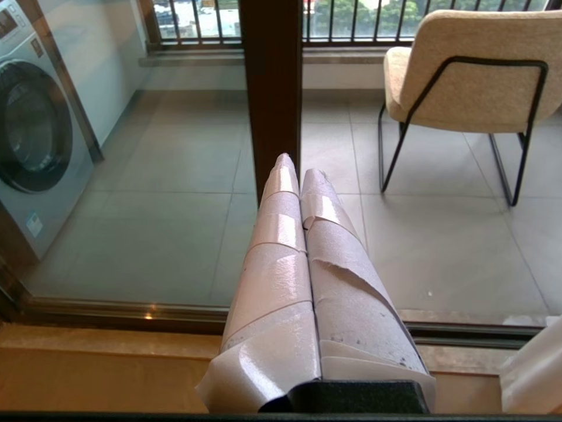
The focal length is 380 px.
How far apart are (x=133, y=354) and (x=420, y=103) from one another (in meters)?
1.403

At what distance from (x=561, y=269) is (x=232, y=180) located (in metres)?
1.389

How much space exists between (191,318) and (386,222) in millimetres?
932

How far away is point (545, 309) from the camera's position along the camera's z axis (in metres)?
1.374

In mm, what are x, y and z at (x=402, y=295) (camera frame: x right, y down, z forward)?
(456, 319, 1432)

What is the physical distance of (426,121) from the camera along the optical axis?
1.559 meters

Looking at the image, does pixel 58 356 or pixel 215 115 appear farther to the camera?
pixel 58 356

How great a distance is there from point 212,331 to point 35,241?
60.9cm

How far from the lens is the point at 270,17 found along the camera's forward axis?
1.829ft

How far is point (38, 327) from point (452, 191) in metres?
1.826

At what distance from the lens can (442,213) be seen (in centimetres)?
171.7

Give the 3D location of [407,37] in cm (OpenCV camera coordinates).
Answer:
(73.1, -100.5, 222.9)

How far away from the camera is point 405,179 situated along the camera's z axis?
1.876 metres

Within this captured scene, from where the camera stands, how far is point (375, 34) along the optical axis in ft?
7.357

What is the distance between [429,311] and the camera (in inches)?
54.55

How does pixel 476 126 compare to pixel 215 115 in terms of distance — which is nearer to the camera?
pixel 215 115

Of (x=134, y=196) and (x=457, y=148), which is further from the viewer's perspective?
(x=457, y=148)

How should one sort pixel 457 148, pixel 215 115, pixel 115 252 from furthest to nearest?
pixel 457 148
pixel 115 252
pixel 215 115

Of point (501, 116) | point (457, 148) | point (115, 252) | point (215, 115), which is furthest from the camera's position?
point (457, 148)

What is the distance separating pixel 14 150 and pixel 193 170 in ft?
1.344

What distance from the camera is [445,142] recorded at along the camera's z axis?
6.816 ft

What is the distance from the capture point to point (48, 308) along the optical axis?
1.274 meters

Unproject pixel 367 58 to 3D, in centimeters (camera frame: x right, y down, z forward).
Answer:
(51.1, -89.4, 225.9)
